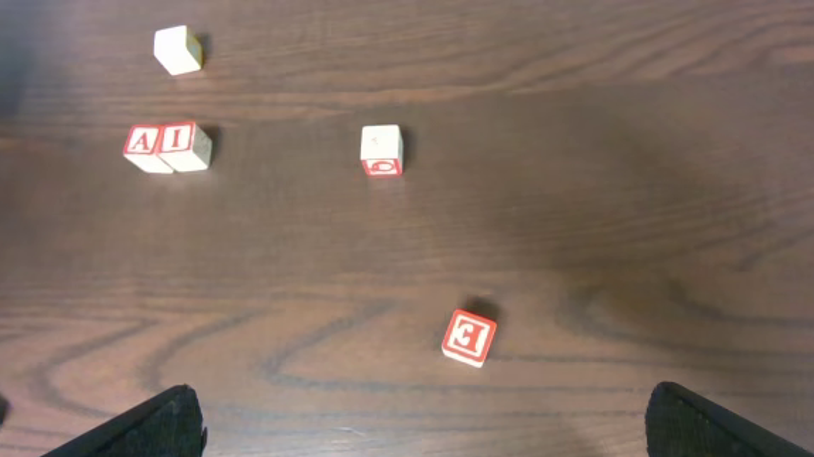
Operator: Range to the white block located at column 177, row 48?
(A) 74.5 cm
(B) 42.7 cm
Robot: B
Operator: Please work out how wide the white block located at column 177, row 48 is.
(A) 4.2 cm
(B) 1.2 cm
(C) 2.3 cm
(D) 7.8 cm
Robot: A
